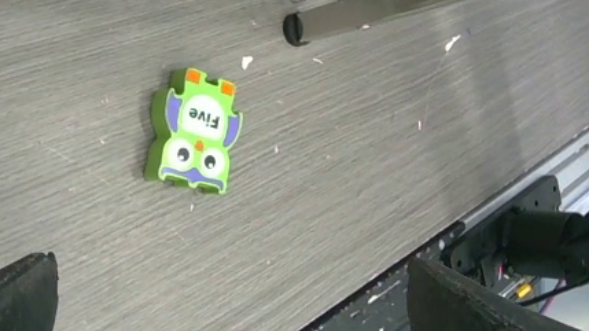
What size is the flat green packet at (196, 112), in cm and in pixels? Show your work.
True size ≈ 7.0 cm
Edges: (181, 185), (205, 72)
Size in the image = √((205 − 181)² + (185 − 72)²) = 116 px
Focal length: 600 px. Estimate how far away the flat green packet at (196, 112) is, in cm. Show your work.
Distance from the camera = focal length × true size / size in the image = 600 × 7.0 / 116 = 36.2 cm
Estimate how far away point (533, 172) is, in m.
0.617
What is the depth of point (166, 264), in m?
0.365
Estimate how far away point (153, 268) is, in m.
0.359
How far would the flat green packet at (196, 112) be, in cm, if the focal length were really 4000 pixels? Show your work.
Distance from the camera = focal length × true size / size in the image = 4000 × 7.0 / 116 = 241.4 cm
